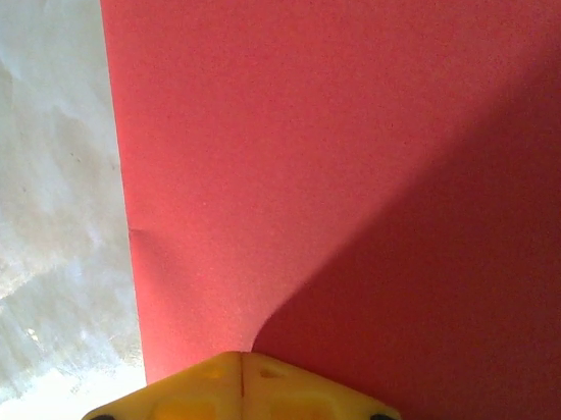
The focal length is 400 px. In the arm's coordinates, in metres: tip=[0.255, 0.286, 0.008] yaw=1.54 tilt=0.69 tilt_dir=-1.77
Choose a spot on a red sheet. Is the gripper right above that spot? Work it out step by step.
Red sheet: at (342, 141)
Going straight down, the gripper lands at: (242, 372)
Gap right in the picture: about 0.020 m
Gap up in the picture: about 0.056 m
Picture right, in the arm's axes = (cos(yaw), sin(yaw)) = (cos(1.54), sin(1.54)) = (0.031, 1.000)
Picture up, in the arm's axes = (-sin(yaw), cos(yaw)) = (-1.000, 0.031)
Move = gap right * picture right + gap up * picture up = 0.020 * (0.031, 1.000) + 0.056 * (-1.000, 0.031) = (-0.055, 0.022) m
New position = tip + move = (0.255, 0.286) + (-0.055, 0.022) = (0.200, 0.308) m
Length of the move = sqrt((-0.055)^2 + 0.022^2) = 0.059 m
Lined up (within 0.02 m)? 0.059 >= 0.02, so no
